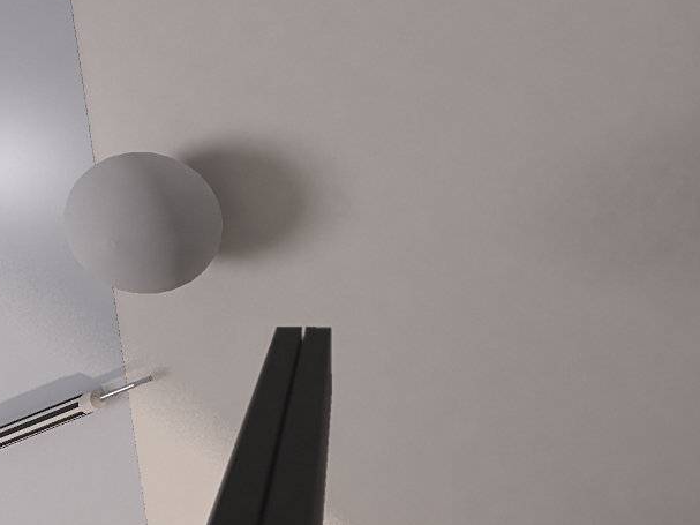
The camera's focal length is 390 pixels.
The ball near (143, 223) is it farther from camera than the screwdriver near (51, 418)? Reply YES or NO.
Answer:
NO
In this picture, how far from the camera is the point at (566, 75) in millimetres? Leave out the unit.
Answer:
171
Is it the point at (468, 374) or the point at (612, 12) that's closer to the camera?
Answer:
point at (612, 12)
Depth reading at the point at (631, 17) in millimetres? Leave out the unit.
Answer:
164
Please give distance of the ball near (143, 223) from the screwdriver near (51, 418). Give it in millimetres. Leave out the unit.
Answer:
154
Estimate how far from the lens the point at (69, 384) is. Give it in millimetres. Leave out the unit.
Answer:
219
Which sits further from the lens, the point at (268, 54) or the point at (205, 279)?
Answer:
point at (205, 279)
